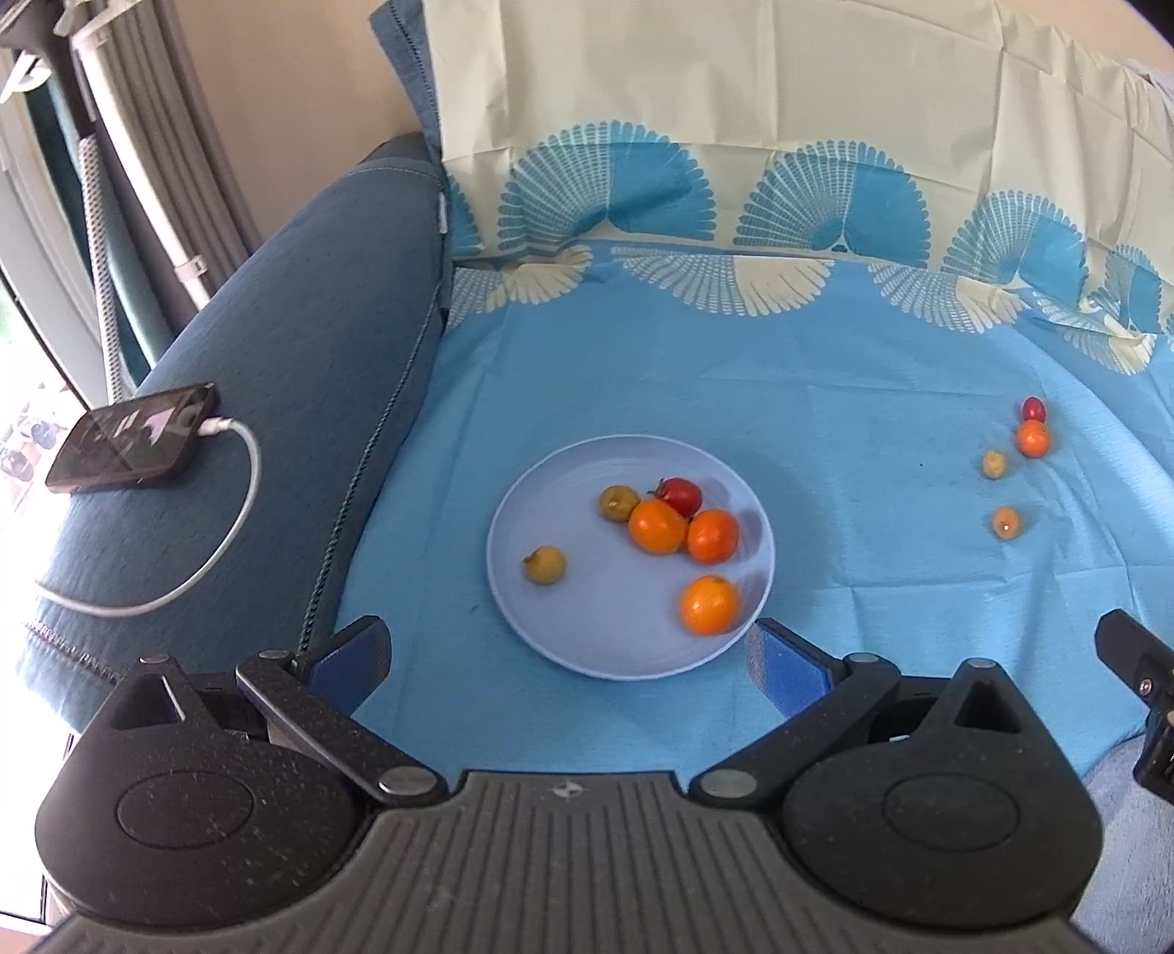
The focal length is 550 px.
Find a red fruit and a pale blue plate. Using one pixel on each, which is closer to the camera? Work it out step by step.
Red fruit: pixel (682, 496), depth ≈ 39.1 cm
Pale blue plate: pixel (528, 624), depth ≈ 34.8 cm
Comparison: 34.8 < 39.1
Closer: pale blue plate
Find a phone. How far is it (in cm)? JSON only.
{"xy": [132, 437], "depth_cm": 27.0}
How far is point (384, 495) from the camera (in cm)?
42.0
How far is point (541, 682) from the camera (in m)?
0.34
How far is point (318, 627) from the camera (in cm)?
33.7
